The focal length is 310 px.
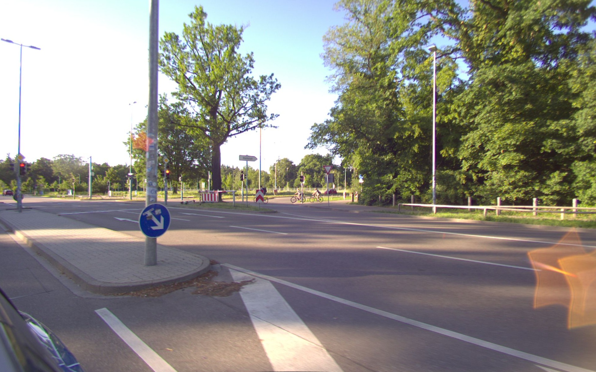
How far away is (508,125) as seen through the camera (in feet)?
57.5

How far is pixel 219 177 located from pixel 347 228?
67.4 metres

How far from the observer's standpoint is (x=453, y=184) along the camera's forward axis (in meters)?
21.5

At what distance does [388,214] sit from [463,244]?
388 inches

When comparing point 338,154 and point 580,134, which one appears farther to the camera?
point 338,154

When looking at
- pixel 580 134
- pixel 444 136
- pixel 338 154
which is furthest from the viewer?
pixel 338 154

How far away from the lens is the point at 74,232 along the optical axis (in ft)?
32.2

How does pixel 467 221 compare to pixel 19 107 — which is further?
pixel 19 107

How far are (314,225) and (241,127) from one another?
18818 mm

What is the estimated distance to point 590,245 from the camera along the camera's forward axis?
24.9 ft

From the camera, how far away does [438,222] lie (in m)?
13.5

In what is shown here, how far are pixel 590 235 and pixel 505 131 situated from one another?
928cm

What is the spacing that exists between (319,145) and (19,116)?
2339 cm

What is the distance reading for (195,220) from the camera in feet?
46.6

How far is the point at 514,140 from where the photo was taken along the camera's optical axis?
55.9 ft

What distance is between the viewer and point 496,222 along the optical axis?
12794 mm

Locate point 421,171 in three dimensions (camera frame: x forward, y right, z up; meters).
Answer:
(22.95, 9.51, 0.98)

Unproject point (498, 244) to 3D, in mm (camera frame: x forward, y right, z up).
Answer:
(7532, 4976, -1412)

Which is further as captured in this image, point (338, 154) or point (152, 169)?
point (152, 169)

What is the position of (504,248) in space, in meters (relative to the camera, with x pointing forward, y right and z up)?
(7.09, 4.84, -1.42)

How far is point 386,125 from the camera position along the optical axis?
81.9ft

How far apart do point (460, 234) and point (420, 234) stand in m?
1.12

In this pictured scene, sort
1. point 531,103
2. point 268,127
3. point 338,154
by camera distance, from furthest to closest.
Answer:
1. point 268,127
2. point 338,154
3. point 531,103
